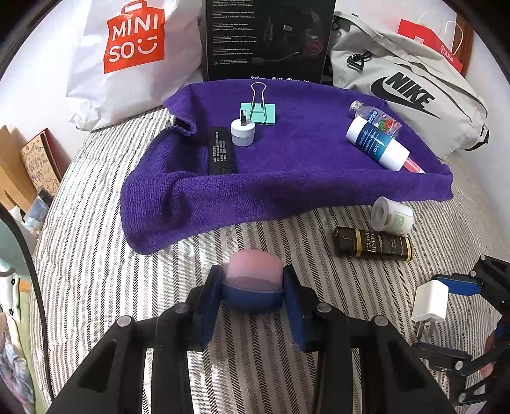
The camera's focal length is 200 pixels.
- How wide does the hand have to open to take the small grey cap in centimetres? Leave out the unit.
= 2.3
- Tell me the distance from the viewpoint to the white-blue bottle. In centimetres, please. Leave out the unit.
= 16.8
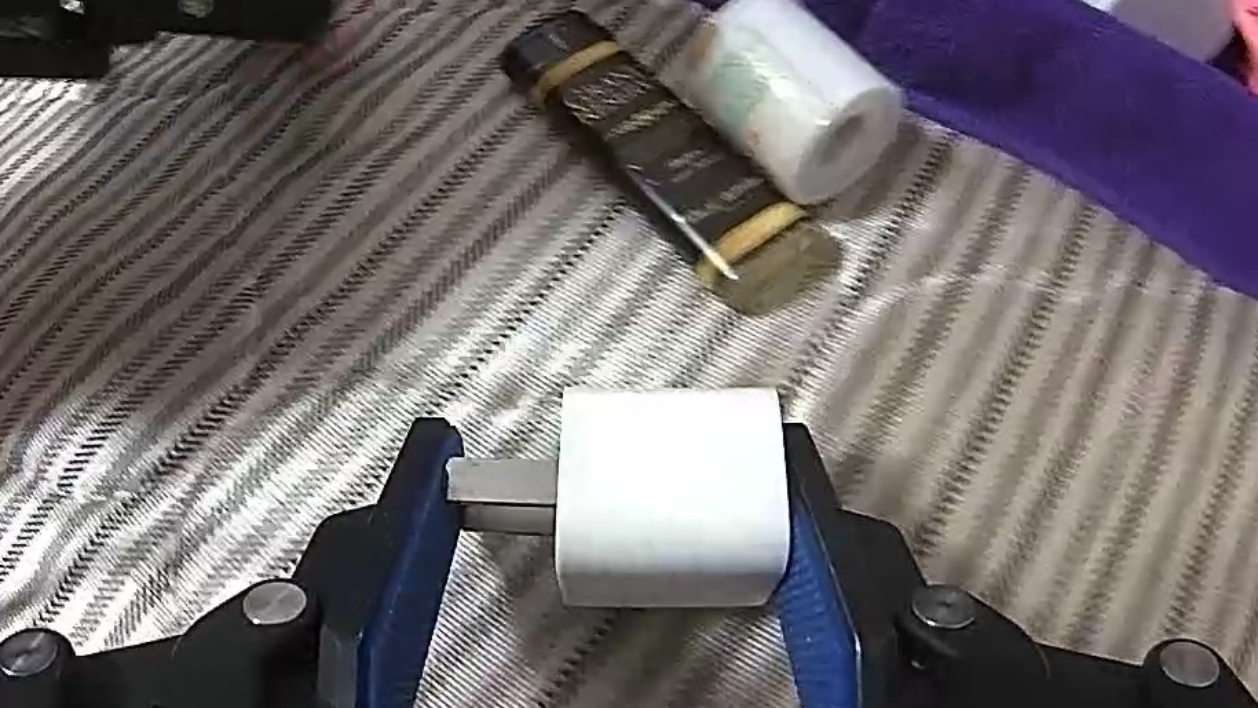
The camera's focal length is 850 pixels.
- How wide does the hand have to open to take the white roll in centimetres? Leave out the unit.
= 2.7
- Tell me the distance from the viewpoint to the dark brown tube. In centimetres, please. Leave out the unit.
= 15.6
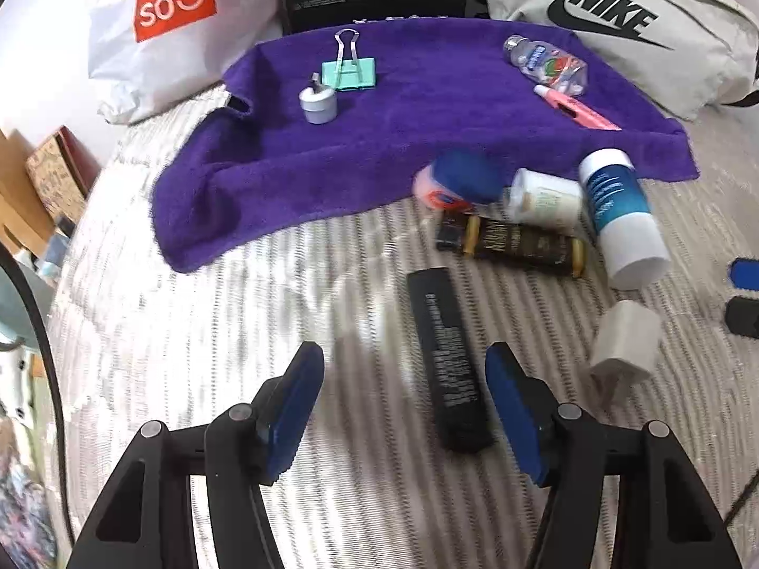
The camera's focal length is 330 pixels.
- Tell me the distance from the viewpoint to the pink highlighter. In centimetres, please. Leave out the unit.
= 20.4
